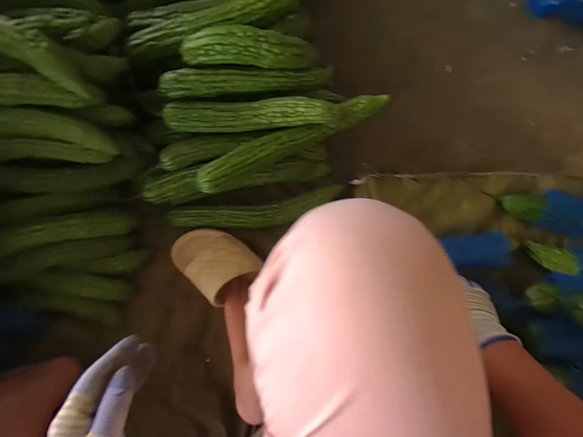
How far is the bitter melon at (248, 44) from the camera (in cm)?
47.9
